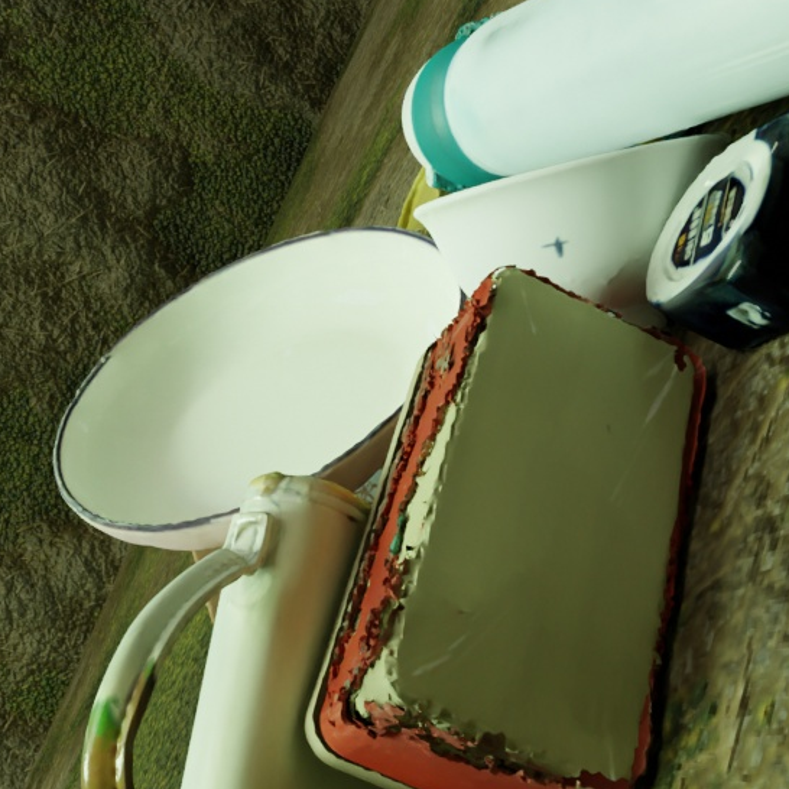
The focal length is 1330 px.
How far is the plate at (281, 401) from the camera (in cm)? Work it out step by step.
Endpoints: (54, 477), (459, 299)
Actual size ~ 19.0 cm
Apparent size = sqrt((459 - 54)**2 + (477 - 299)**2) = 442 px
Depth = focal length * actual size / apparent size = 1330 * 19.0 / 442 = 57.2 cm
